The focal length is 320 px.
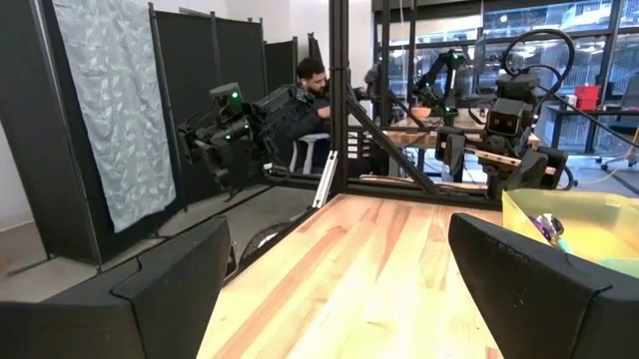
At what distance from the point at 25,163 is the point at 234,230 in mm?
1436

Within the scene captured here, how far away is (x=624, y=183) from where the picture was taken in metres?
3.139

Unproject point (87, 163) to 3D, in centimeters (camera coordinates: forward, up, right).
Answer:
(199.3, 8.9, -142.3)

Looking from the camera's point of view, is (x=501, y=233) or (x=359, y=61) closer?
(x=501, y=233)

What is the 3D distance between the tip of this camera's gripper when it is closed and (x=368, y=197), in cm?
67.8

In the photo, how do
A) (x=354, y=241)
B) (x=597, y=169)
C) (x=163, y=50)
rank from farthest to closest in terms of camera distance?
(x=597, y=169) → (x=163, y=50) → (x=354, y=241)

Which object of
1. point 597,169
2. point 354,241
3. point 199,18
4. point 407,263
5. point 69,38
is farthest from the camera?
point 597,169

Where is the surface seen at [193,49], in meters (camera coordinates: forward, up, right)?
(2.862, 1.133, -1.100)

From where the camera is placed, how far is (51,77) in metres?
1.797

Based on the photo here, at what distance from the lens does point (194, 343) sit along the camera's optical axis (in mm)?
84

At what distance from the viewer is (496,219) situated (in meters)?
0.631

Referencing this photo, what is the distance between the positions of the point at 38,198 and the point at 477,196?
8.616 ft

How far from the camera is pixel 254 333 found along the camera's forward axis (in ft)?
1.161

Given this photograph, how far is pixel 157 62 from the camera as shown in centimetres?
259.7

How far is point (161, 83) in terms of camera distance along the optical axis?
8.667 ft

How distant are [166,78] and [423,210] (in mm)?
2602

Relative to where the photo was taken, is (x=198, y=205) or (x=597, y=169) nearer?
(x=198, y=205)

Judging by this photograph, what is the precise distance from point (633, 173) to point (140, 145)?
4.781 m

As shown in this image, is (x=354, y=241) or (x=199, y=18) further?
(x=199, y=18)

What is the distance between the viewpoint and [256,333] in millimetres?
354

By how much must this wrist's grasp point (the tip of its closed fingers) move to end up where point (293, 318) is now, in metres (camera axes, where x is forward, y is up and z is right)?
(0.266, -0.145, -0.039)

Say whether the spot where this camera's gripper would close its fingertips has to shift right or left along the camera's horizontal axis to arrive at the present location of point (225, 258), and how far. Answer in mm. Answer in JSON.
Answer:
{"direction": "left", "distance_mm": 40}

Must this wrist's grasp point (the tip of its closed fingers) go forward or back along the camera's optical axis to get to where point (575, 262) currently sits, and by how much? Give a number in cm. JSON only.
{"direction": "back", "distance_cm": 3.5}

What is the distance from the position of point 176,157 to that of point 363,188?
2.469m

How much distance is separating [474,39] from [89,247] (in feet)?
14.216

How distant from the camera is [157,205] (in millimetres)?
2586

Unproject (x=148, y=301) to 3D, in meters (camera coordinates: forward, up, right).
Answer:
(0.064, -0.025, -0.034)
